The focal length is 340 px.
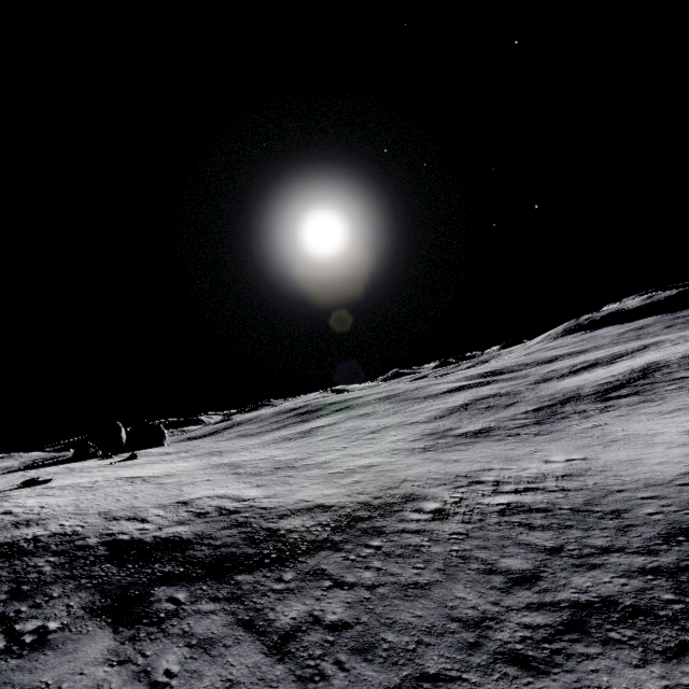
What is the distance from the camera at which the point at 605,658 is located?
841 centimetres

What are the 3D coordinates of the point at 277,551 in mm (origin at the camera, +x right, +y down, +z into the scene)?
(-3305, 10180, 16922)

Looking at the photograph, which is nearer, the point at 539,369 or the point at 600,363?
the point at 600,363

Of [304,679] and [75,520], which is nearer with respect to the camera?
[304,679]

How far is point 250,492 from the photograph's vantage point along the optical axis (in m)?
26.5

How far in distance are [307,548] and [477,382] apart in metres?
63.6

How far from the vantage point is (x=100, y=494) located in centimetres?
2833

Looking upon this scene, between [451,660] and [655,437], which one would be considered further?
[655,437]

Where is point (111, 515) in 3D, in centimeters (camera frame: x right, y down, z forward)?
(-1586, 1161, 2344)

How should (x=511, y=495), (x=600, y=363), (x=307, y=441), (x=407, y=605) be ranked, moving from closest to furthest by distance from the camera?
(x=407, y=605) < (x=511, y=495) < (x=307, y=441) < (x=600, y=363)

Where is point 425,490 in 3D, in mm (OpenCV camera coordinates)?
(4947, 8879, 20969)

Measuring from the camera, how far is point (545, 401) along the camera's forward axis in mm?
39188

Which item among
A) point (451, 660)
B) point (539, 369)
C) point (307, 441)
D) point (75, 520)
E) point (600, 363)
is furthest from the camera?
point (539, 369)

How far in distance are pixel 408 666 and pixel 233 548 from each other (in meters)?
11.4

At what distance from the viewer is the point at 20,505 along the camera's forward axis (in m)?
25.8

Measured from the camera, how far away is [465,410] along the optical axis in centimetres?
4503

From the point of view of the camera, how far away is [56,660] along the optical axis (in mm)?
11633

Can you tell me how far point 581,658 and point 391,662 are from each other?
4838 millimetres

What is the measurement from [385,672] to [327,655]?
1923 millimetres

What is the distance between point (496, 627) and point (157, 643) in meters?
11.3

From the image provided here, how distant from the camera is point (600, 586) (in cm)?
1056

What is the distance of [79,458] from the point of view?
43.8 m

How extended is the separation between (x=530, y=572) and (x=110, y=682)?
14.0 m
